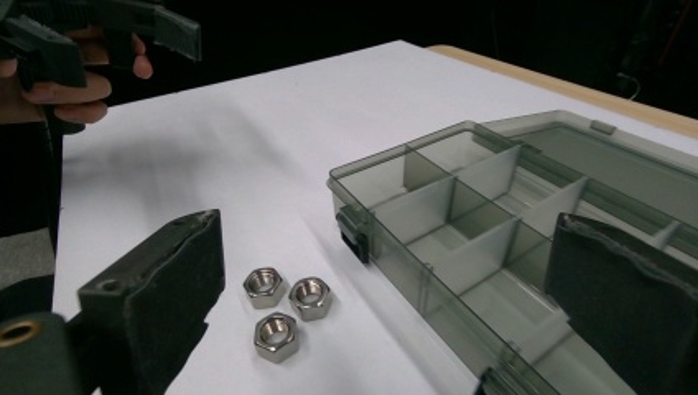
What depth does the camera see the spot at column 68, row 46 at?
17.5 cm or so.
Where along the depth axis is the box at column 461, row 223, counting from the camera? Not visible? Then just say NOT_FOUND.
I'd estimate 23.7 cm.
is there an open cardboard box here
No.
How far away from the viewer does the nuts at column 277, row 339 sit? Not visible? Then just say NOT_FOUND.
Depth: 18.8 cm.
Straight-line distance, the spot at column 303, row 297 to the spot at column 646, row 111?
It's about 43.5 cm.
